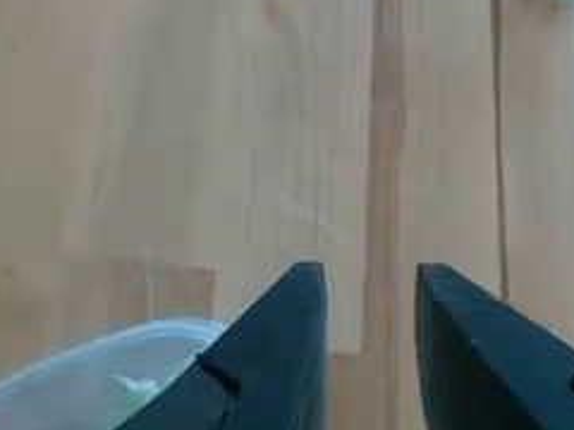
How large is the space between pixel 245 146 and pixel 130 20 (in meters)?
0.05

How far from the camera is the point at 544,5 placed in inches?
10.79

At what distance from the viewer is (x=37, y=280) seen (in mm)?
211

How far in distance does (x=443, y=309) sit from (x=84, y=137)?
0.16 meters

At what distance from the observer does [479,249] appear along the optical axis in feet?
0.79

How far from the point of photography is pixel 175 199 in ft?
0.74

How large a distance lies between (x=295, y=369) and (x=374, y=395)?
0.503 feet

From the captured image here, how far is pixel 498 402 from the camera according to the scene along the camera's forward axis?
0.251ft

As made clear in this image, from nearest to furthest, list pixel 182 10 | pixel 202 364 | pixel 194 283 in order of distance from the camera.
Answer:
pixel 202 364
pixel 194 283
pixel 182 10

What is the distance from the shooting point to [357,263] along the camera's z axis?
0.760 ft

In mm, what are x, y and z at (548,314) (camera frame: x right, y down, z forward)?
(81, 30, 240)

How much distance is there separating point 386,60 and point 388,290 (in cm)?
7.6

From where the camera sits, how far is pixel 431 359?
0.10 meters

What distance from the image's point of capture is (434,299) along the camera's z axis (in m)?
0.10

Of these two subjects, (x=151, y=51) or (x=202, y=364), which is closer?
(x=202, y=364)

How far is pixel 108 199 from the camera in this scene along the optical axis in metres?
0.22

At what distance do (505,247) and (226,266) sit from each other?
0.09 meters

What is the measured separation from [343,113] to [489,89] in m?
0.05

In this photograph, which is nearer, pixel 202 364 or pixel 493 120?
pixel 202 364

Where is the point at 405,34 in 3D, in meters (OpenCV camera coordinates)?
(0.040, -0.061, 0.259)

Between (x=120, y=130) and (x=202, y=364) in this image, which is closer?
(x=202, y=364)

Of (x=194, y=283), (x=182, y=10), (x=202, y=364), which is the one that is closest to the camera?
(x=202, y=364)

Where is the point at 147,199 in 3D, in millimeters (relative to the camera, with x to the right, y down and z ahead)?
(-40, -5, 224)
